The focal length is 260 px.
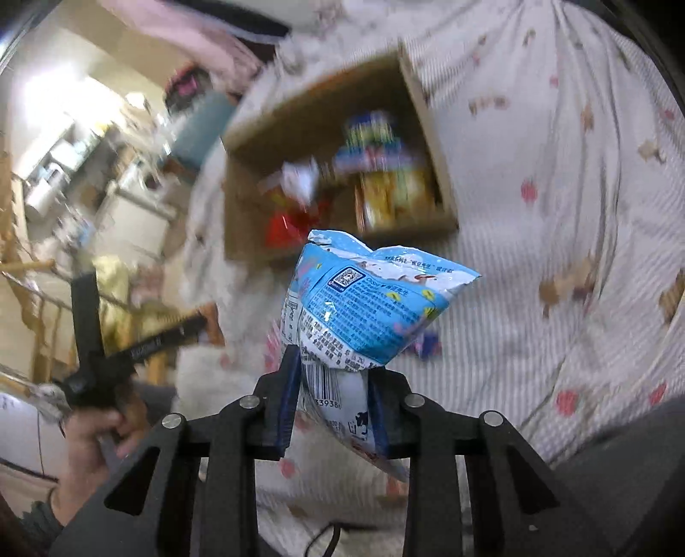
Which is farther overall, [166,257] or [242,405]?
[166,257]

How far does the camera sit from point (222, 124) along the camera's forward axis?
0.68 metres

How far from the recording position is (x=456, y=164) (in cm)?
28.1

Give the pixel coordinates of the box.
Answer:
(407,232)

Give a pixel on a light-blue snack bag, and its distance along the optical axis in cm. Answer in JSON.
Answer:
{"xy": [364, 309], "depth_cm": 9.3}

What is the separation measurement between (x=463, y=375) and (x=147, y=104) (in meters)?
3.58

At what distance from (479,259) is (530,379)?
0.12 metres

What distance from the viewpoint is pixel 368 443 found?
9.0 cm

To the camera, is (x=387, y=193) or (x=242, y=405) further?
(x=387, y=193)

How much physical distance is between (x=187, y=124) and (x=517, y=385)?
0.88 meters

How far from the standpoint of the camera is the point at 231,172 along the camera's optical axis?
1.154 ft

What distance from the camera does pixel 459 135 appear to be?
0.29 m

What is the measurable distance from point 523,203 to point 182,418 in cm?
32.6

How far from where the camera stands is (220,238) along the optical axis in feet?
1.72

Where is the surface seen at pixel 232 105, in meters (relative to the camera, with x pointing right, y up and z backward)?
(-0.361, 0.653, -0.749)

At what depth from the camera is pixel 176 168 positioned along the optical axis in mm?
528

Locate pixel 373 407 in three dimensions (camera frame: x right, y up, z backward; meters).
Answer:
(0.015, -0.042, -0.083)

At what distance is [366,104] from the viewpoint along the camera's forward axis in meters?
0.27

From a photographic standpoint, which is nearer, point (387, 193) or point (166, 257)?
point (387, 193)
